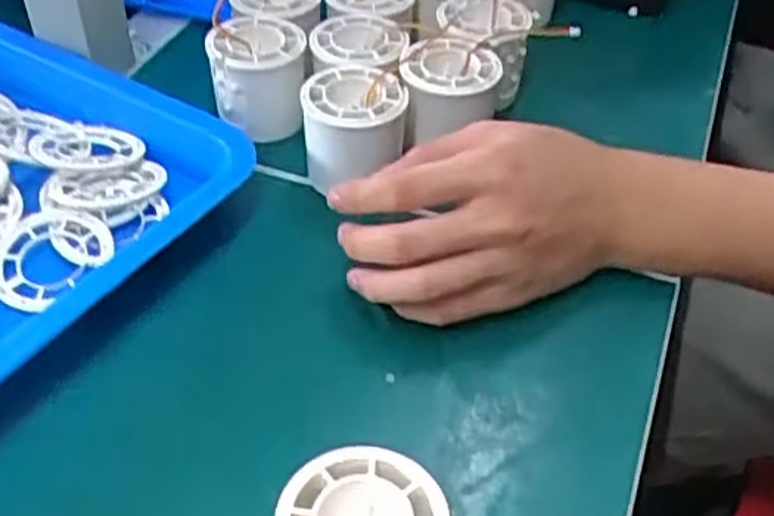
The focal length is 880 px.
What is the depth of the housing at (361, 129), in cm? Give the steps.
Opposite edges: (326, 68), (326, 194)
Physical size ≈ 6.6 cm
Size in the image = 194 - 68 = 126 px
Distance = focal length × physical size / size in the image = 880 × 6.6 / 126 = 46.1 cm
